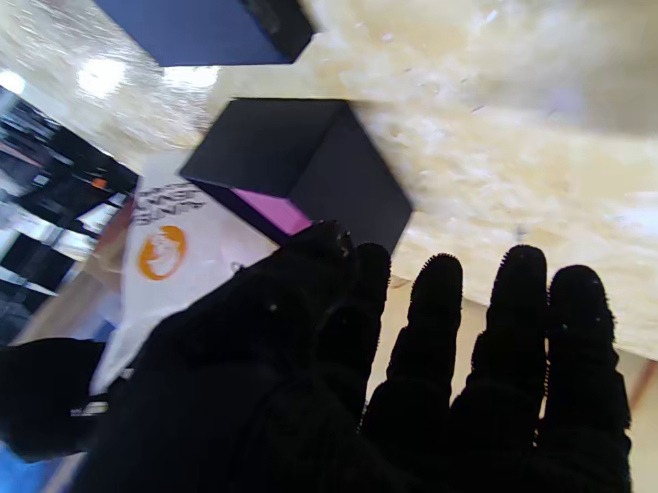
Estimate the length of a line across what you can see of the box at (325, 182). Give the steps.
Actual size ~ 17.0 cm
Edges: (224, 110), (399, 235)
Size in pixels = sqrt((399 - 224)**2 + (235 - 110)**2) = 215 px
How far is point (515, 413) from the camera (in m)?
0.098
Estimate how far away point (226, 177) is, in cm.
24.8
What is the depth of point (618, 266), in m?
0.264
